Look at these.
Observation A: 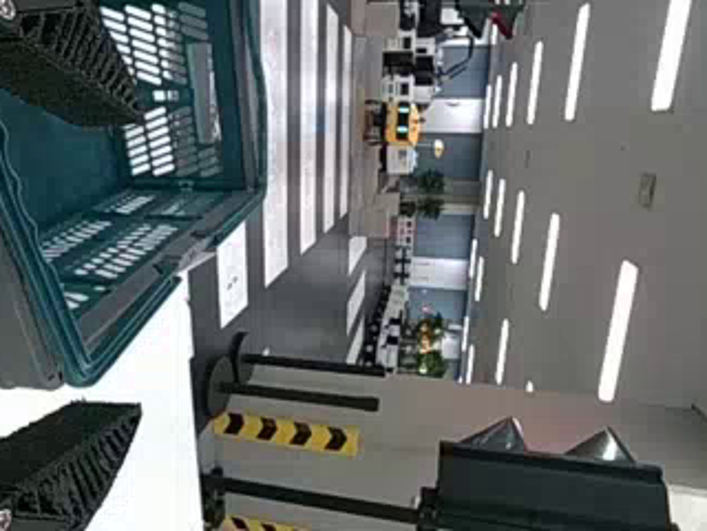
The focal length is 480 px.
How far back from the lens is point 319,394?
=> 2.45 m
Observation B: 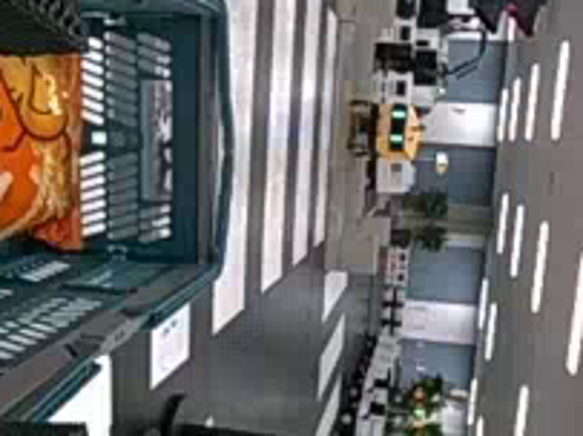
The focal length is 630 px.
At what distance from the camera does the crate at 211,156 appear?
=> 0.46 m
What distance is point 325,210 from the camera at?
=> 6.37 m
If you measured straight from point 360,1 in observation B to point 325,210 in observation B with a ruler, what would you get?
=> 2.16 m
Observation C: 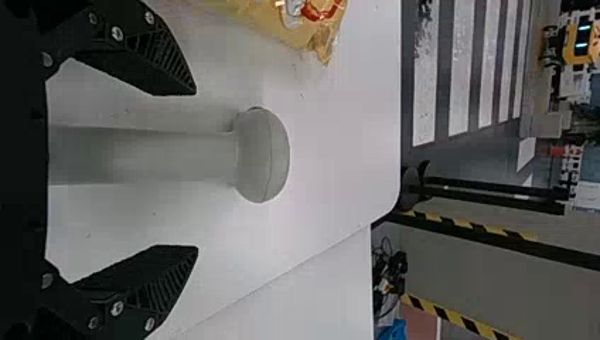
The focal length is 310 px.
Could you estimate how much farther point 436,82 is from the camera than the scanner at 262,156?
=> 2.24 m
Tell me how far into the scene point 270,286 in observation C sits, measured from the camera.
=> 0.35 m
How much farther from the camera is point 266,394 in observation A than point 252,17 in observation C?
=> 2.25 m
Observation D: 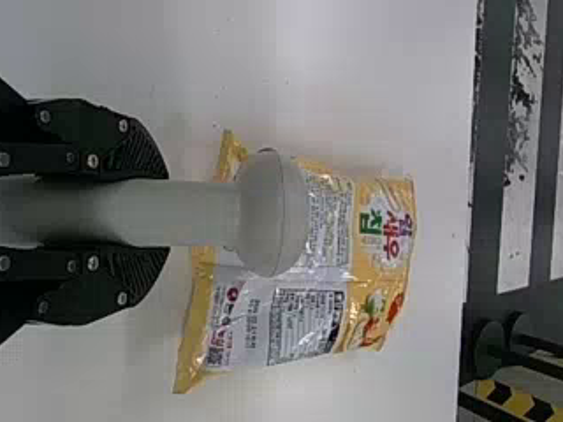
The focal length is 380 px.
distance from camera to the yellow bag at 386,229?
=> 0.34 m
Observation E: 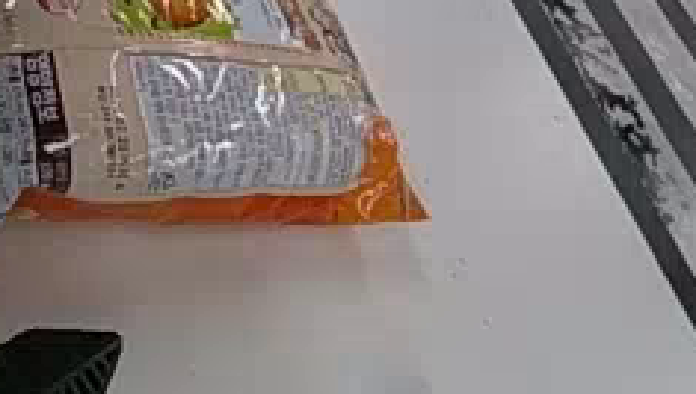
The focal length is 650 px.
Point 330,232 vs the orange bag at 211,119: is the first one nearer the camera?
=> no
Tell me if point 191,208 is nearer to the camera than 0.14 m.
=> no
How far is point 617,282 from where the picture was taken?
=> 0.45 m
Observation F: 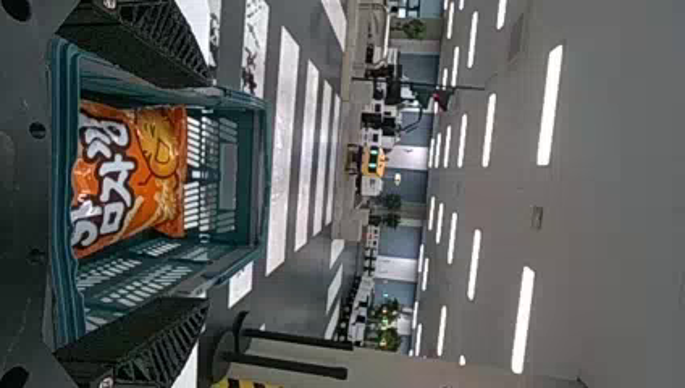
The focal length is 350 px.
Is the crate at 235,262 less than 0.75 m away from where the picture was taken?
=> yes
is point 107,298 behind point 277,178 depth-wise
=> no
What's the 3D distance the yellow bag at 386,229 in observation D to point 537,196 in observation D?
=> 2.53 m
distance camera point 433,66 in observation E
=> 0.46 m
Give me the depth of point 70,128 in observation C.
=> 0.16 m
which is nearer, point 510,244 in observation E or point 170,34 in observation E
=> point 170,34 in observation E
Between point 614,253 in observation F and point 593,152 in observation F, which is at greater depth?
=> point 593,152 in observation F
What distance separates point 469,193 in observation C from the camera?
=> 1.90 m
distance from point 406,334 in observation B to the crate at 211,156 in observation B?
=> 13.51 m
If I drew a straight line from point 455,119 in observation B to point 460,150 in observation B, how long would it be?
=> 0.67 m
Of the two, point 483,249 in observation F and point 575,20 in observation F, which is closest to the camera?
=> point 575,20 in observation F
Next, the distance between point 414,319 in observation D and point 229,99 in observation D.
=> 0.35 m
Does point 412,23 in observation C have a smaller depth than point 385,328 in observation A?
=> yes
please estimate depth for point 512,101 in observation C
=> 4.55 m
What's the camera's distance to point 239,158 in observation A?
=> 0.44 m
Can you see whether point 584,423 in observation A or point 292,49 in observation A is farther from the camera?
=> point 292,49 in observation A
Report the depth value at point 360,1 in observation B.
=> 6.35 m
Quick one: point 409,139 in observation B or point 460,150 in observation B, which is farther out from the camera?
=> point 460,150 in observation B
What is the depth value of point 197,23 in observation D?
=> 0.30 m
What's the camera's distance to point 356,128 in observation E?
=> 0.29 m
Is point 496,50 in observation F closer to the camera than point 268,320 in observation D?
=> no
